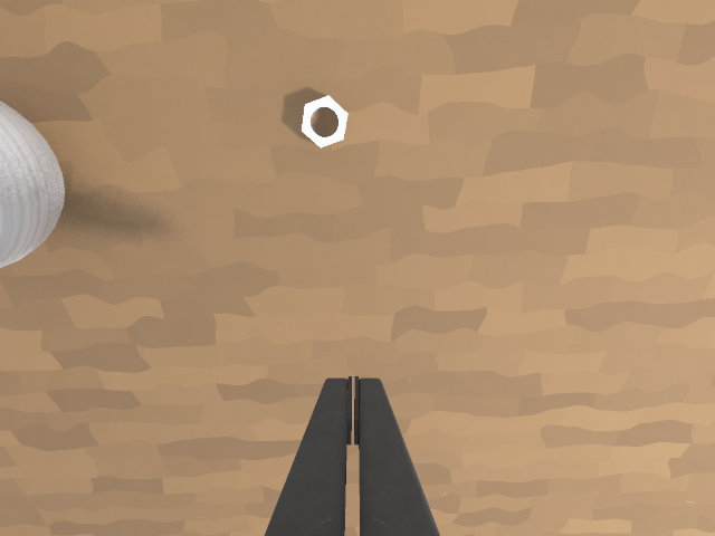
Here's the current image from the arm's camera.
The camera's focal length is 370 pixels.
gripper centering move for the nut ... 2 cm to the left, 7 cm up
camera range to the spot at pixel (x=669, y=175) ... 15 cm
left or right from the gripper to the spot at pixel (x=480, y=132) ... right
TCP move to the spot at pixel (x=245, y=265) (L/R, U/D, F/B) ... 5 cm to the left, 1 cm up, 8 cm forward
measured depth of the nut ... 14 cm
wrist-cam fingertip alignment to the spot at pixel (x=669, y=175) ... 13 cm to the right, 5 cm up
